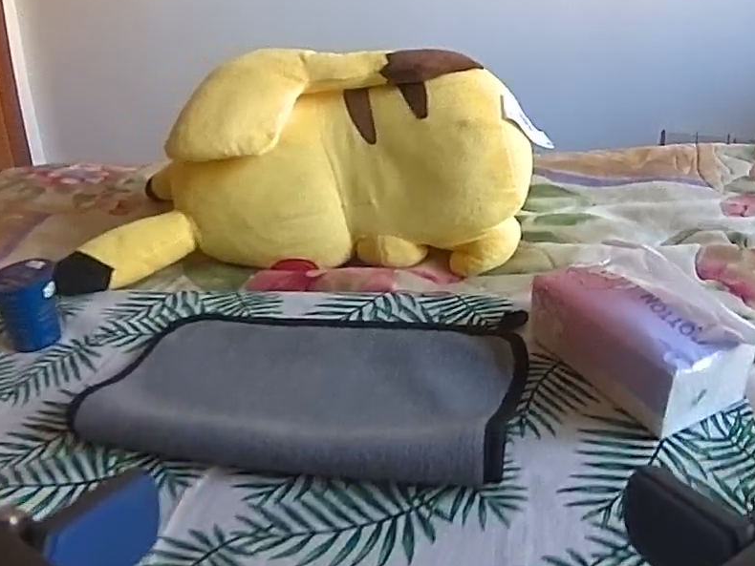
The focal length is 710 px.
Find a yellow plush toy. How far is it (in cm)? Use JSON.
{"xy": [320, 157], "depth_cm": 67.4}
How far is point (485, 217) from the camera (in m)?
0.669
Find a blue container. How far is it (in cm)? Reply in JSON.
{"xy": [22, 290], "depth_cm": 52.8}
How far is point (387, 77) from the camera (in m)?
0.665
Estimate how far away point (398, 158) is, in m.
0.662
